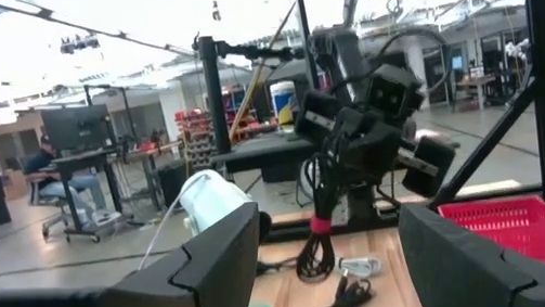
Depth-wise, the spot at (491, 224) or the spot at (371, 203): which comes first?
The spot at (491, 224), I think.
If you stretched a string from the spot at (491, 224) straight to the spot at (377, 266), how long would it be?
approx 22.3 centimetres
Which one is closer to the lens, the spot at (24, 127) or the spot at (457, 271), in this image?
I'd say the spot at (457, 271).
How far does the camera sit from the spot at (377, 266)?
It's about 59.9 centimetres away.
